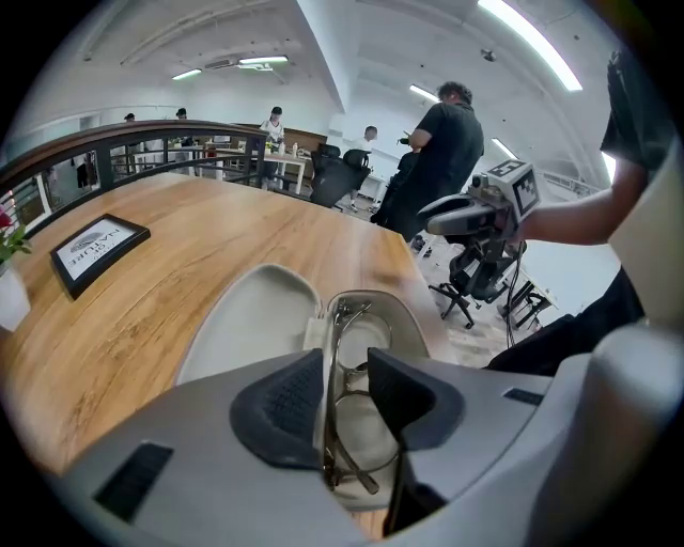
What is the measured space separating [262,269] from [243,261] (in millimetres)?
36

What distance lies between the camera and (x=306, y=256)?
0.807 feet

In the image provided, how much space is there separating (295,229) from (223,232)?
13.2 centimetres

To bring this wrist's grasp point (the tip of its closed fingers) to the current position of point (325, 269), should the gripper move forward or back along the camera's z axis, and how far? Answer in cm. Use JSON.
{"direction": "forward", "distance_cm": 12.6}

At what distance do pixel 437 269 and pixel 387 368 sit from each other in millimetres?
2561

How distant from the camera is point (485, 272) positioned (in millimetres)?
1068

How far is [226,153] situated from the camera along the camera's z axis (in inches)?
47.67

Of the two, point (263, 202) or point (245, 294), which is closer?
point (245, 294)

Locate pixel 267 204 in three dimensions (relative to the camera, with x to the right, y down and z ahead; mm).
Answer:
(-193, -171, 372)

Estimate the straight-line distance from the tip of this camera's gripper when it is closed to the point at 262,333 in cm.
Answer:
8.9

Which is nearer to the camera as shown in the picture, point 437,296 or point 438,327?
point 438,327

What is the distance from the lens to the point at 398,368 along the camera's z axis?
79 mm

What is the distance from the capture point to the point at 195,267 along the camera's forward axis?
0.16m

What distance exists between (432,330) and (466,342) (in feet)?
5.09

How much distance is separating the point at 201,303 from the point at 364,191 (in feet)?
15.96

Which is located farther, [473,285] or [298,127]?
[298,127]

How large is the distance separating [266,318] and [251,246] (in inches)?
5.17

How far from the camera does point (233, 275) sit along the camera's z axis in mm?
173

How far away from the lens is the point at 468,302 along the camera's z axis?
5.155 feet

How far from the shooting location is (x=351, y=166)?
1.12 meters

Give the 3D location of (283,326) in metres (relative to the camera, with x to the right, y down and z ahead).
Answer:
(-0.059, 0.055, 0.150)

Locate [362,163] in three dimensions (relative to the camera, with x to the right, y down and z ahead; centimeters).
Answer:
(14.4, -79.4, 105.2)

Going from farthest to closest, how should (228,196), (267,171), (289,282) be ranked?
(267,171), (228,196), (289,282)

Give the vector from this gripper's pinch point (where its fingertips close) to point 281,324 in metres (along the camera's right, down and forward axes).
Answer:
(-0.069, -0.001, 0.040)

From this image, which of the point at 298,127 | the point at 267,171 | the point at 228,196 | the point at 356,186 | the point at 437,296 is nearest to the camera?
the point at 228,196

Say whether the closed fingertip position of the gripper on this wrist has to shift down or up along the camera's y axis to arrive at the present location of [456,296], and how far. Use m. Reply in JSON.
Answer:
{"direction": "down", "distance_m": 0.199}

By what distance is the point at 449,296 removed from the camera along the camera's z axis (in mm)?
1519
